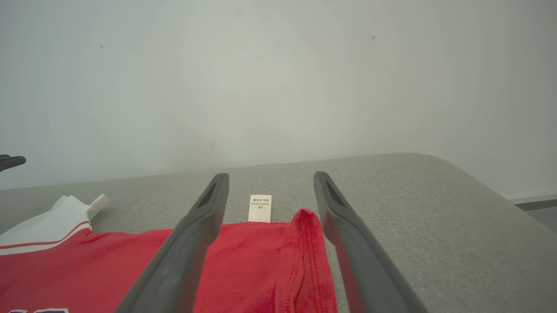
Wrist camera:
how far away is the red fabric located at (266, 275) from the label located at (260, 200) 87 mm.
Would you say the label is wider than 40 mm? Nope.
